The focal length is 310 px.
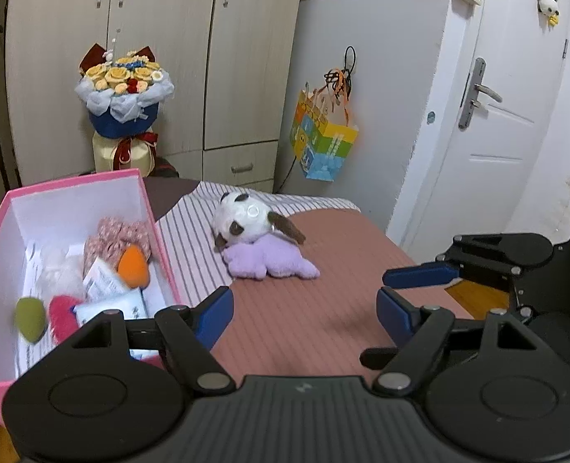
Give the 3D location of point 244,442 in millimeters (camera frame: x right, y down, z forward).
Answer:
(-7, 35, 42)

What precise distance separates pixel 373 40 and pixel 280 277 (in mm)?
748

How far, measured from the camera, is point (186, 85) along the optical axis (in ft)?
3.007

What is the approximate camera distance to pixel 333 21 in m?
0.871

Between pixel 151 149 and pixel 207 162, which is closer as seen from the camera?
pixel 151 149

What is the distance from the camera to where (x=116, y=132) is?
0.663 metres

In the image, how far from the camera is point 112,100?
585 millimetres

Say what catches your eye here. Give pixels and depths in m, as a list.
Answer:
- bed (319, 329): 0.343 m

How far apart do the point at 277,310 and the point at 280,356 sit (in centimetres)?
6.7

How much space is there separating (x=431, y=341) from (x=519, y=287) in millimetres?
129

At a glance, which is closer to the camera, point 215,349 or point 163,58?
point 215,349

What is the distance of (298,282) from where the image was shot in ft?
1.322

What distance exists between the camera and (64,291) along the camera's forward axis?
0.894ft

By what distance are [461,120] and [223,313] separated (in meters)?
0.867

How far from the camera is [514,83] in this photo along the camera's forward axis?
73.8cm

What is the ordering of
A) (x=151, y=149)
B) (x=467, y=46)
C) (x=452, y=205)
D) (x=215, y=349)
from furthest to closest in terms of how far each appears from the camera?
(x=452, y=205) > (x=151, y=149) > (x=467, y=46) > (x=215, y=349)

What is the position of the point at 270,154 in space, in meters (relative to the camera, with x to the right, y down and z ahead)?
(-0.064, -0.331, 1.297)

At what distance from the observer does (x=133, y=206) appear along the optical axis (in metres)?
0.388
